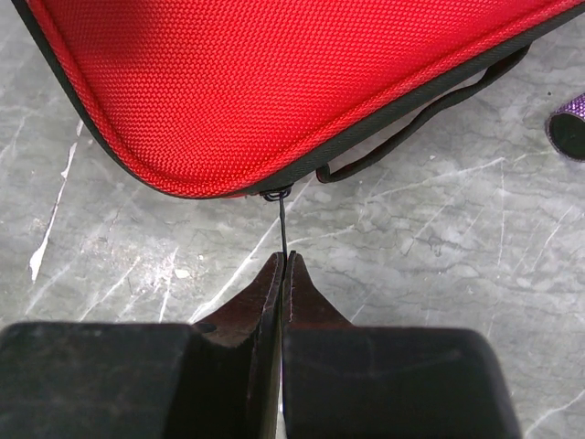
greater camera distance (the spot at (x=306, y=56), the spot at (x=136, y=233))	spot at (x=136, y=233)
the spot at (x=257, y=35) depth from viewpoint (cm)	11
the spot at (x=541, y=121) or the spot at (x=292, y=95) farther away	spot at (x=541, y=121)
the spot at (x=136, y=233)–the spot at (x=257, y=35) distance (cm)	15
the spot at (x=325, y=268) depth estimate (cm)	22
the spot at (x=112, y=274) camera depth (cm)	22
